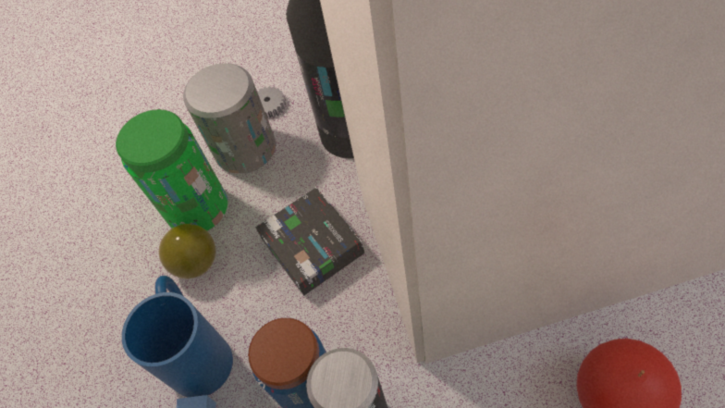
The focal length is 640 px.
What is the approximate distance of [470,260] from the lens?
1.416 feet

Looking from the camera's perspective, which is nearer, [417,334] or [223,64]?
[417,334]

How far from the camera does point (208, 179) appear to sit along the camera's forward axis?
25.78 inches

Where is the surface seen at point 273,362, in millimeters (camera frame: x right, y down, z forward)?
(-72, 129, 518)

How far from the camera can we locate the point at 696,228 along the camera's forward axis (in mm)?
499

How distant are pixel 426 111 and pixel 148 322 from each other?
39.0 centimetres

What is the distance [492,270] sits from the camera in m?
0.457

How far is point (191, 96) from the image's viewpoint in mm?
659

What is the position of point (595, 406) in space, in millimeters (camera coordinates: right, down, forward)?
(189, 164, 511)

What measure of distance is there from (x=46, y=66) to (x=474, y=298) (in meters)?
0.684

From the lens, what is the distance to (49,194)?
754 mm

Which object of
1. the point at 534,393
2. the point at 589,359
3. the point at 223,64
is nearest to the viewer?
the point at 589,359

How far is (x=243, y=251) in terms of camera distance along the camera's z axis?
0.685 m

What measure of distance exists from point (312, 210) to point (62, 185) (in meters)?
0.316

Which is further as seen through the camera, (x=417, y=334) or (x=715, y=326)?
(x=715, y=326)

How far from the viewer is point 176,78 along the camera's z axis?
2.717 feet

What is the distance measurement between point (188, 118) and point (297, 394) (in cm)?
40.4

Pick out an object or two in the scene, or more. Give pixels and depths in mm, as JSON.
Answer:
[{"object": "can", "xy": [349, 394], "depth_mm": 459}, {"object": "gear", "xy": [272, 101], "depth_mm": 774}, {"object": "box", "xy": [311, 241], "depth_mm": 649}]
